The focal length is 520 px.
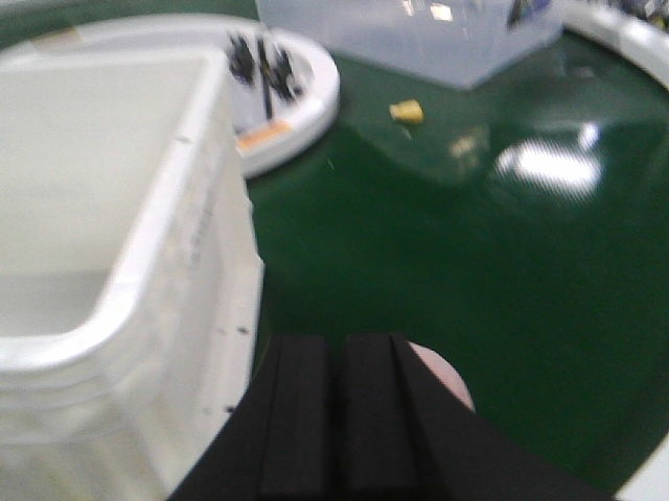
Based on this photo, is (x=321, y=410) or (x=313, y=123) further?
(x=313, y=123)

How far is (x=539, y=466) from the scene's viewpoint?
7.3 centimetres

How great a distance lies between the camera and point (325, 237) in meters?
0.555

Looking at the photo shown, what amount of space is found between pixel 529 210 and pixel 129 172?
414 mm

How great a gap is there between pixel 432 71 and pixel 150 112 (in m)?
0.559

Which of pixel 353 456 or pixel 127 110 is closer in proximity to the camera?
pixel 353 456

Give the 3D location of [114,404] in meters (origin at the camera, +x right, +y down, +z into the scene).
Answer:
(-0.084, 0.065, 0.198)

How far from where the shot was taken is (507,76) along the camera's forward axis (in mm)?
854

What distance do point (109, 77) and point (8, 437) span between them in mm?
290

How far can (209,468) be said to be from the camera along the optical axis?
78mm

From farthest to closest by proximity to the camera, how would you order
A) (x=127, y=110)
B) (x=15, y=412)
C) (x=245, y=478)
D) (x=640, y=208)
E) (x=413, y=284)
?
(x=640, y=208) > (x=413, y=284) > (x=127, y=110) > (x=15, y=412) > (x=245, y=478)

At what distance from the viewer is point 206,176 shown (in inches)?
12.38

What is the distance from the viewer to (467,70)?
0.810 m

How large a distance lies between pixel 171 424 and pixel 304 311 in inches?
9.23

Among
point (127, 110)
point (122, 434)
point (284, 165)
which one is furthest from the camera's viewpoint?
point (284, 165)

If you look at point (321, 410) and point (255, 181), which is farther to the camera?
point (255, 181)

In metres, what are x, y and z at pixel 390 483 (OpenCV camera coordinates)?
(0.008, 0.038, 0.079)

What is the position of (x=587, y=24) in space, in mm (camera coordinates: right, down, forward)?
(468, -388, 963)

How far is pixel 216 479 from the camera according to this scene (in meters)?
0.075

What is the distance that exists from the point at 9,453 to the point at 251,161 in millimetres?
471

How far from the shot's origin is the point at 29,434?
195 millimetres

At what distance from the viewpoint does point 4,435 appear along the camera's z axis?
7.64 inches

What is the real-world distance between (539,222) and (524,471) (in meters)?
0.527
